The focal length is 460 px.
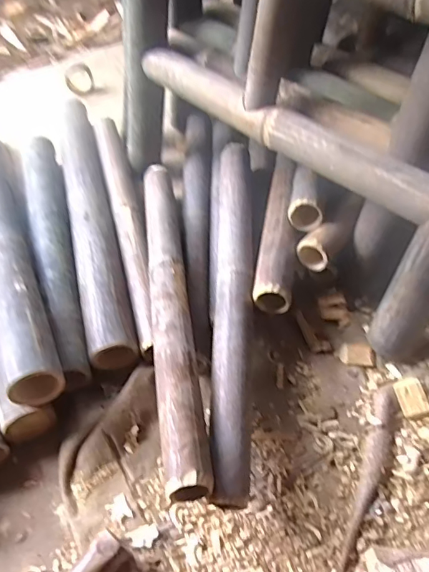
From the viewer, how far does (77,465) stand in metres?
0.66

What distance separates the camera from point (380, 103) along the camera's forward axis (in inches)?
29.71

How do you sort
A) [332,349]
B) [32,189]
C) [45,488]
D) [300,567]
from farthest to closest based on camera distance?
[32,189], [332,349], [45,488], [300,567]

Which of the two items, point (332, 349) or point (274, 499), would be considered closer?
point (274, 499)

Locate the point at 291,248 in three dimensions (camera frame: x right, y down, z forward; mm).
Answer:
(124, -60, 757)

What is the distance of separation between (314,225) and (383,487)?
1.340 ft

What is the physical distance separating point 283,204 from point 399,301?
26.5 cm

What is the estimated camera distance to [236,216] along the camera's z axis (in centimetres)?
80.3

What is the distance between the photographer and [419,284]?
2.074 ft

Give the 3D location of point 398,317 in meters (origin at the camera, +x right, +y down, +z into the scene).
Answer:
(0.269, 0.047, 0.684)

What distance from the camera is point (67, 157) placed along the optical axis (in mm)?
1014

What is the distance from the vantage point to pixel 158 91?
2.986ft

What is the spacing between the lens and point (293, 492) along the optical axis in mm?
630

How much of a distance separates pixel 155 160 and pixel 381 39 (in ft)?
1.60

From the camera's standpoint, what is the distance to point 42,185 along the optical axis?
951 millimetres

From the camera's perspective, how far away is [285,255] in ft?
2.45

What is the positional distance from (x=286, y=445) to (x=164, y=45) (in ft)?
2.39

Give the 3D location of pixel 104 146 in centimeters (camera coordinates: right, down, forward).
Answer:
(-24.4, -30.7, 103.7)

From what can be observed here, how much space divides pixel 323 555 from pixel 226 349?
29.1cm

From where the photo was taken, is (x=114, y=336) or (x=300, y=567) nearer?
(x=300, y=567)

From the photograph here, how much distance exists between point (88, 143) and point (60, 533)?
2.527ft

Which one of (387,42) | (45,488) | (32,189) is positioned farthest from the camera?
(32,189)
